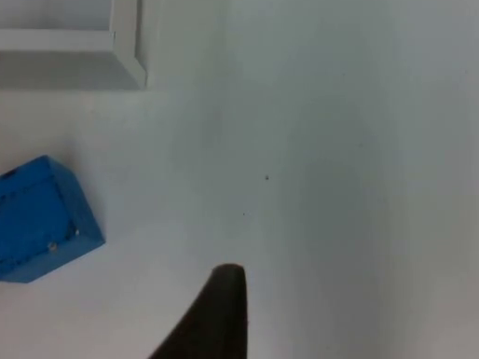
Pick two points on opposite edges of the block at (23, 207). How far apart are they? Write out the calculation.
True size: about 6.3 cm
Opposite edges: (6, 173), (53, 269)
Apparent size = sqrt((53 - 6)^2 + (269 - 173)^2) = 107 px
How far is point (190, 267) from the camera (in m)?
0.34
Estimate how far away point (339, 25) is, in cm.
38.2
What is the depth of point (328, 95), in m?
0.37
